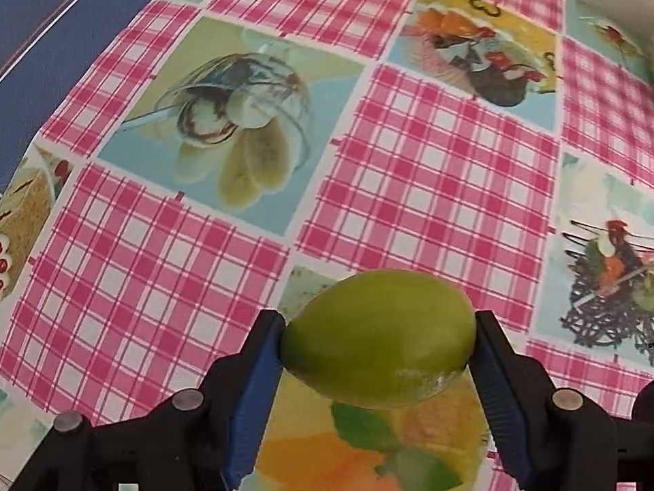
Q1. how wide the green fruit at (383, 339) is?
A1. Roughly 50 millimetres

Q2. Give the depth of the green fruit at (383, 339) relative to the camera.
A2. Roughly 97 millimetres

